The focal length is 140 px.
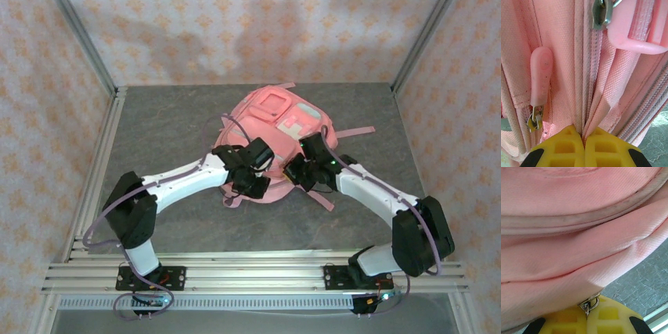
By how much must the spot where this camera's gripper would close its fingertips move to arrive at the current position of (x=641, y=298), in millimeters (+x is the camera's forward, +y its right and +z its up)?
(126, 90, -43)

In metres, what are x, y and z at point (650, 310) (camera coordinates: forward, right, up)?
(0.230, 0.113, -0.103)

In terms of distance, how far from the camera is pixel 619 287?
20.4cm

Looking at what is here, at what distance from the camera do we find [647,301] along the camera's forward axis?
224mm

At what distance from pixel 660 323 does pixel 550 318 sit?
10.12 inches

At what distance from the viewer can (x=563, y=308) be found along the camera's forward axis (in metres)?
0.065

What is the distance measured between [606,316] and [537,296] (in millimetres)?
34

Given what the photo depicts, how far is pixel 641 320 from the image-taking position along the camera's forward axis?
0.197 feet

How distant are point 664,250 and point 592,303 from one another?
0.591 ft

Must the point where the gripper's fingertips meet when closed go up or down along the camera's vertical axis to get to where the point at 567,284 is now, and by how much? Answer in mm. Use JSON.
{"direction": "up", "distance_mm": 20}

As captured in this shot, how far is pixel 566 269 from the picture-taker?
68 millimetres

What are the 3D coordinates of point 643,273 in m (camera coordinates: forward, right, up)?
(0.209, 0.090, -0.036)

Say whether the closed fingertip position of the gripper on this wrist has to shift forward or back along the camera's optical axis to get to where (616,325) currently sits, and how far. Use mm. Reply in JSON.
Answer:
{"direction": "back", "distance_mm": 36}

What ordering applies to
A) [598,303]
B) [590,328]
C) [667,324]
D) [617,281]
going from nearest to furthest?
[590,328] → [598,303] → [617,281] → [667,324]

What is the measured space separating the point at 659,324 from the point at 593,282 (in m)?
0.250

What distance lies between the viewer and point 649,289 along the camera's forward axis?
0.719 feet

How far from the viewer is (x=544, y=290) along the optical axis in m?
0.061

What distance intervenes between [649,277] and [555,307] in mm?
191

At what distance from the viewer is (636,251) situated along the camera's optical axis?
0.075 metres

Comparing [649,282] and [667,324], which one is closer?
[649,282]

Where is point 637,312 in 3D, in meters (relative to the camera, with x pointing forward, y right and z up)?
(0.225, 0.089, -0.103)

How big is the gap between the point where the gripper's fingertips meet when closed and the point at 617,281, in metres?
0.118

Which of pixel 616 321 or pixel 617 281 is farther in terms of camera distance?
pixel 617 281

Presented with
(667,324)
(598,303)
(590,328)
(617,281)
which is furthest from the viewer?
(667,324)

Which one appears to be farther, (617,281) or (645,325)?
(617,281)

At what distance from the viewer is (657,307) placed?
0.233 m
